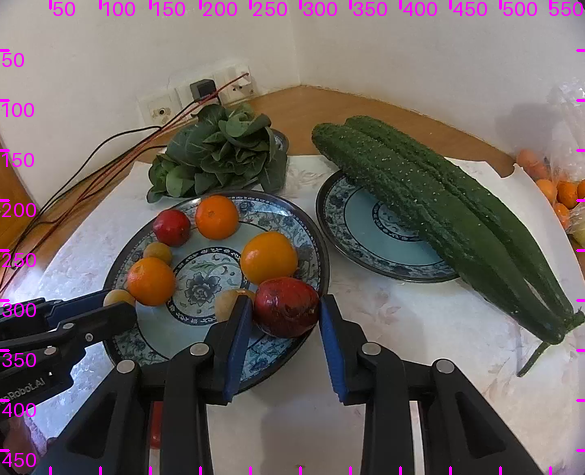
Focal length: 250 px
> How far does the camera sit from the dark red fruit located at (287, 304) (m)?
0.110
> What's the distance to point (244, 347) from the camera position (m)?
0.095
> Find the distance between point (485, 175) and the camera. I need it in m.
0.210
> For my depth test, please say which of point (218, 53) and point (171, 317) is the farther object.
point (218, 53)
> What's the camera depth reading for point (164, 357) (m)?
0.129
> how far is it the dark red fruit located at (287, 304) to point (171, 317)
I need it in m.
0.094
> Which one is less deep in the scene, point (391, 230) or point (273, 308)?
point (273, 308)
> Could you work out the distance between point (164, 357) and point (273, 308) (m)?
0.086
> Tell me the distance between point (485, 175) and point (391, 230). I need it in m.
0.153
